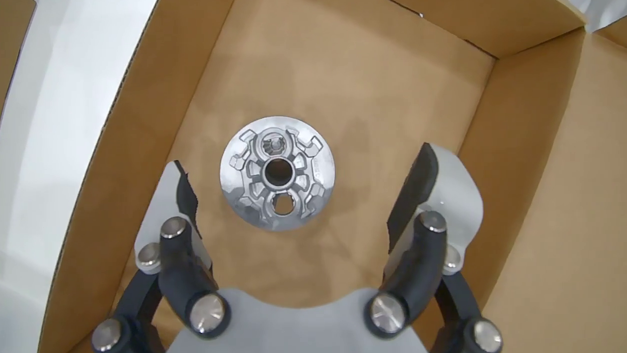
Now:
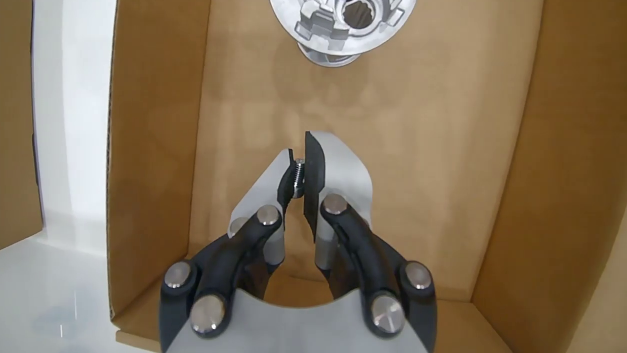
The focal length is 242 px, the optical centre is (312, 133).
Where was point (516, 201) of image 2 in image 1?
hidden
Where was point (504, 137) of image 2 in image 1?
hidden
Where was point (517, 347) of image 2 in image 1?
out of view
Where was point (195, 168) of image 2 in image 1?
[132, 238]
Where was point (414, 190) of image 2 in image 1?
[320, 293]
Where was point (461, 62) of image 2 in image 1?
[381, 197]
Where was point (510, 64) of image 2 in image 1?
hidden
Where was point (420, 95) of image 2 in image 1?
[343, 216]
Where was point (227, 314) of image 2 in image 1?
on the gripper
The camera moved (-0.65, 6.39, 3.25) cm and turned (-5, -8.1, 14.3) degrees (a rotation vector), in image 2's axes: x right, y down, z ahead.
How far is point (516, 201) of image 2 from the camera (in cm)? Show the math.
Same point in image 1: hidden, so can't triangulate
Estimated depth ≈ 14.8 cm
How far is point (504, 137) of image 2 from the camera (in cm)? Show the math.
Same point in image 1: hidden, so can't triangulate
Estimated depth ≈ 16.0 cm
